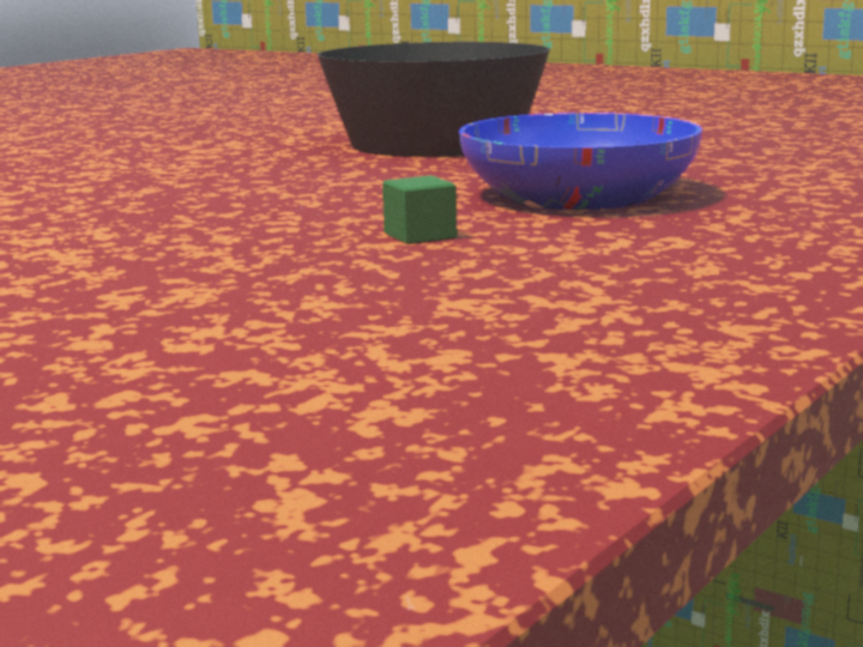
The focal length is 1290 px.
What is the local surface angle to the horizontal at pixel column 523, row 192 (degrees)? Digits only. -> 43
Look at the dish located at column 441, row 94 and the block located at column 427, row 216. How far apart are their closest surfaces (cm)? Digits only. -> 17.2
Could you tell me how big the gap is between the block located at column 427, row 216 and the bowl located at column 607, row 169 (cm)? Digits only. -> 4.0
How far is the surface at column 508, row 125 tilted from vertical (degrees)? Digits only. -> 7
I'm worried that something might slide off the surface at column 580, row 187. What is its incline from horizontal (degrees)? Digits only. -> 51
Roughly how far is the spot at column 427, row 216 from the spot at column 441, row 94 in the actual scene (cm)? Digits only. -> 20.3
